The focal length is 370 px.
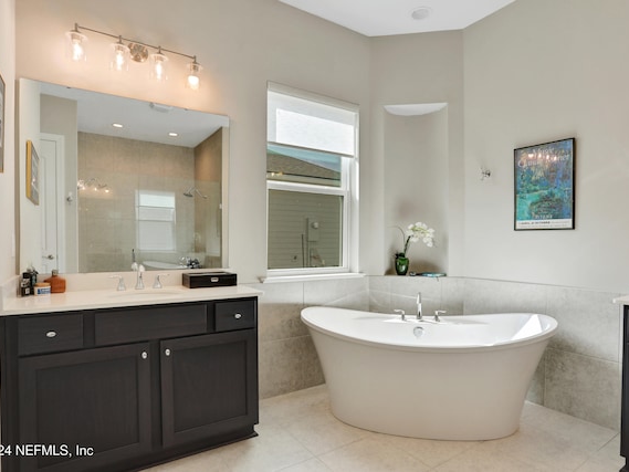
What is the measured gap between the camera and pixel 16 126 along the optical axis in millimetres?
2111

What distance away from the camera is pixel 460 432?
7.45ft

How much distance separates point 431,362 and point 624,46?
7.94 ft

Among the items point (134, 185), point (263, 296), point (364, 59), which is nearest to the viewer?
point (134, 185)

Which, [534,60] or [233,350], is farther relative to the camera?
[534,60]

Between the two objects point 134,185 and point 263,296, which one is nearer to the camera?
point 134,185

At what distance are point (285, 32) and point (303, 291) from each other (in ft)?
7.13

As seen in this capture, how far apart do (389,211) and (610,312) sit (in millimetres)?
1862

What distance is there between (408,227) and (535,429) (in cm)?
191

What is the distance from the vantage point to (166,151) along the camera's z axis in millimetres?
2631

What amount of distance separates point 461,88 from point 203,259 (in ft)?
8.97

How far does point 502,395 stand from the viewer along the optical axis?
2239 millimetres

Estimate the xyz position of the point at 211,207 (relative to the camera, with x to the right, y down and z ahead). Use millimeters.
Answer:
(-756, -211, 2767)

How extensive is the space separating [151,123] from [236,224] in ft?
2.97

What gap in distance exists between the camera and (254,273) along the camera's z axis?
298 centimetres

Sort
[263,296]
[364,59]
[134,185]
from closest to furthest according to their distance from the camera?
[134,185]
[263,296]
[364,59]

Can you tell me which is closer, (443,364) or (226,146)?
(443,364)

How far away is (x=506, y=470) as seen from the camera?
1.99m

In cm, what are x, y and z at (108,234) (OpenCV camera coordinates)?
(-131, -1, 242)

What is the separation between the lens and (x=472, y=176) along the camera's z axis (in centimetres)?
333

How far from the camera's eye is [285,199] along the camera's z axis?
333 cm

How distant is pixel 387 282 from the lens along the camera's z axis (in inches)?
137

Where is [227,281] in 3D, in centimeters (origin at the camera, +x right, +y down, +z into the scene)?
(-61, 32, 263)
